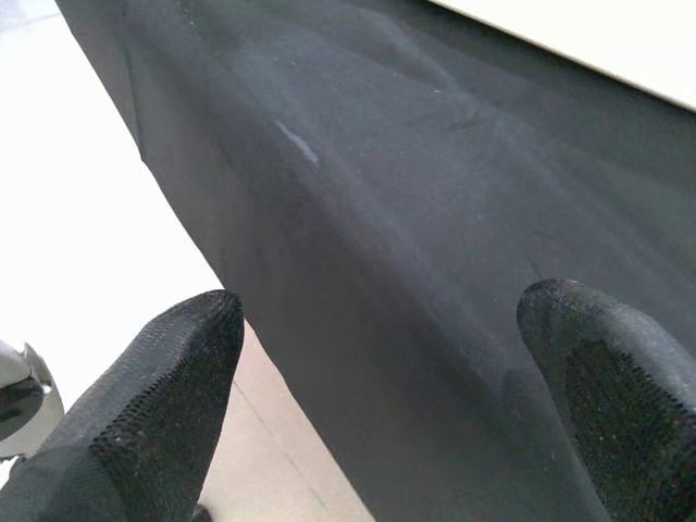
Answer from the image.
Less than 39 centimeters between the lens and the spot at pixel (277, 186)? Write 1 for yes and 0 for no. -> 1
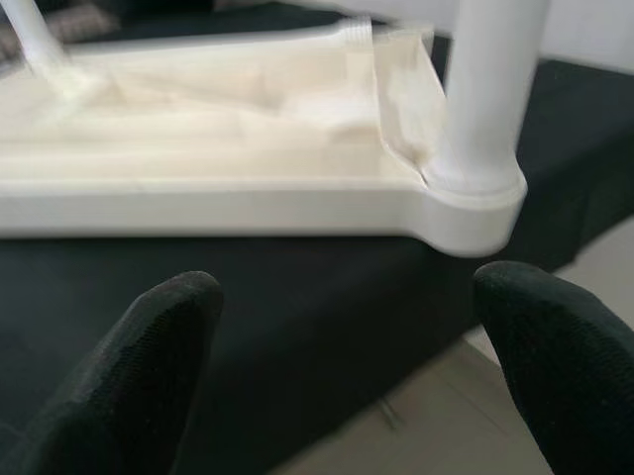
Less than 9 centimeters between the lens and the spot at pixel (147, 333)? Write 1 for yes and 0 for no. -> 1
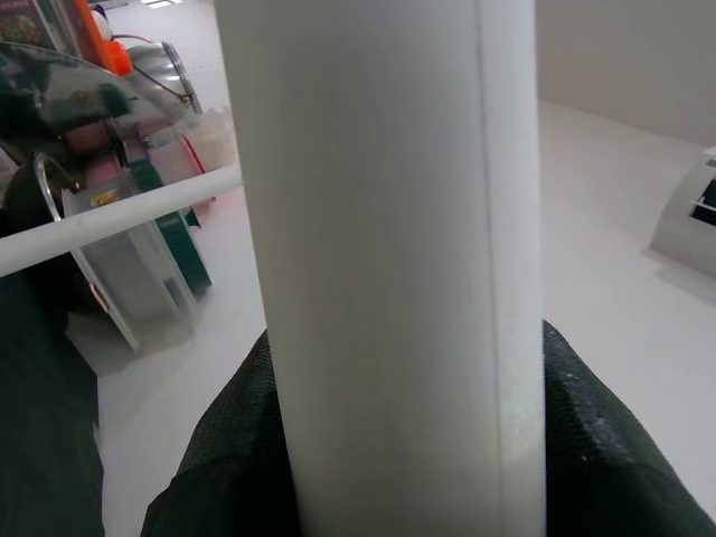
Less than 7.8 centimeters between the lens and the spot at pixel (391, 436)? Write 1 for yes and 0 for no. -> 1
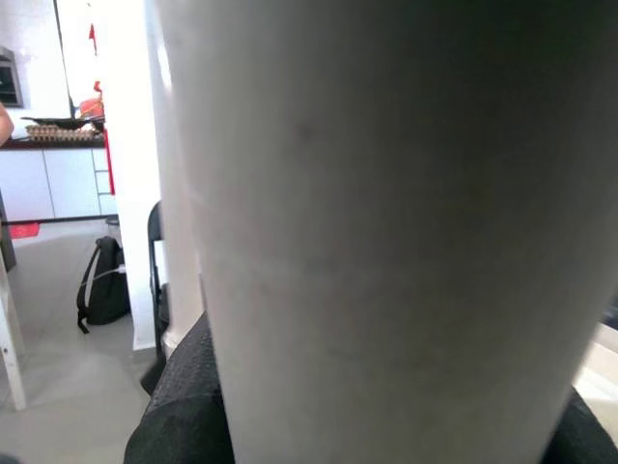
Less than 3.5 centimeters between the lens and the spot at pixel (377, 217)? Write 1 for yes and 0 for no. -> 0
